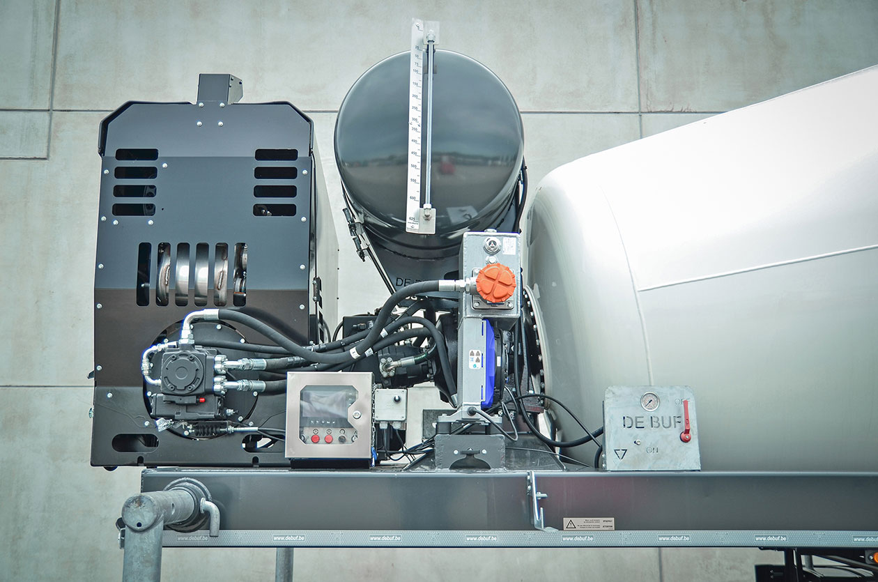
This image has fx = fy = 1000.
The real-world length of the metal mounting bracket at (536, 503) comes to approximately 0.18 m.
The range from the camera to the blue hydraulic component is 3.24 m.
The metal box with pressure gauge at (651, 429) has a width of 0.29 m.
